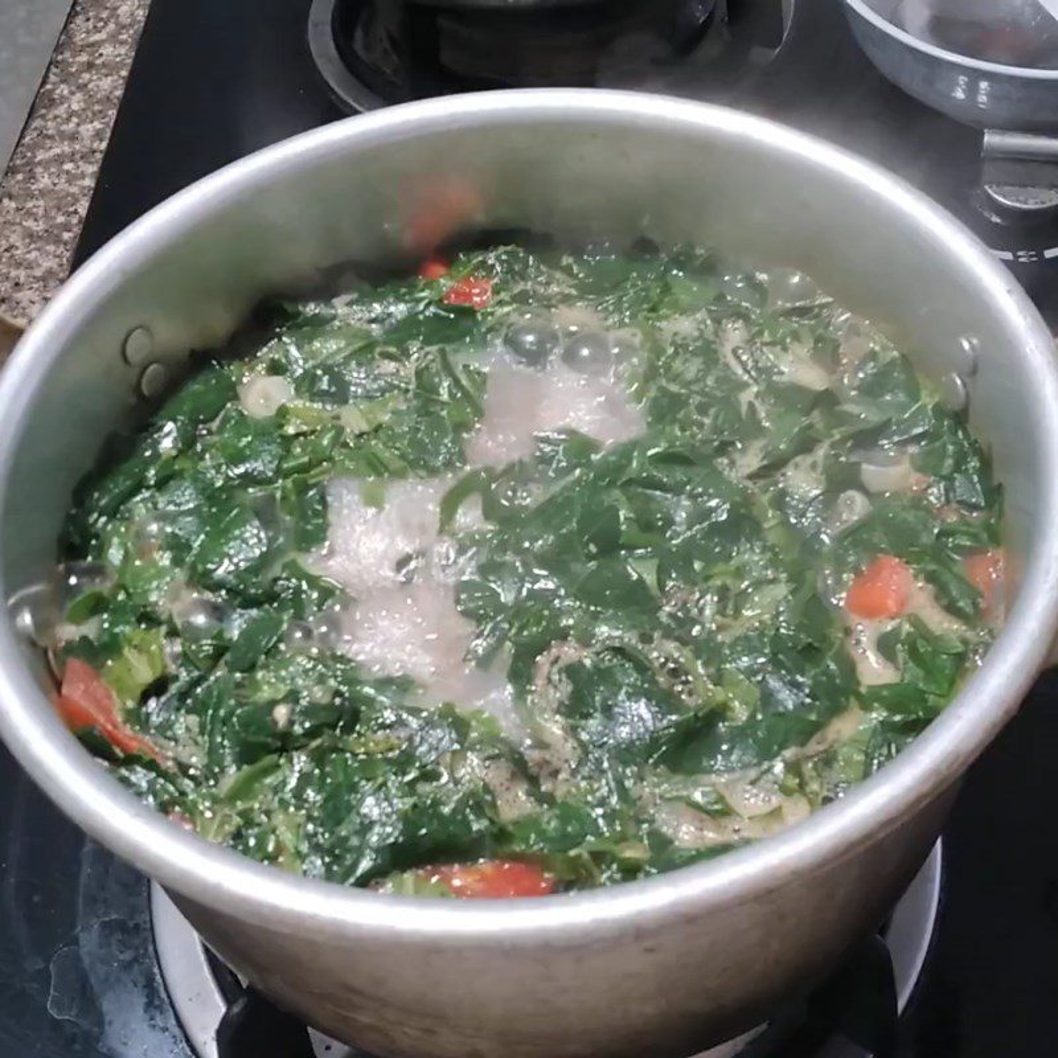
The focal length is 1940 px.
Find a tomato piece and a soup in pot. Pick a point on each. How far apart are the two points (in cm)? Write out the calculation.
Tomato piece: at (493, 880), depth ≈ 40.5 cm
Soup in pot: at (528, 570), depth ≈ 45.2 cm
Difference across the image ≈ 6.4 cm
Depth difference = 45.2 - 40.5 = 4.7 cm
Straight-line distance = sqrt(difference across the image^2 + depth difference^2) = sqrt(6.4^2 + 4.7^2) = 7.9 cm
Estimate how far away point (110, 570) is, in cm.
45.9
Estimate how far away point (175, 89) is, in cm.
59.2
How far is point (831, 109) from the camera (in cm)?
56.7
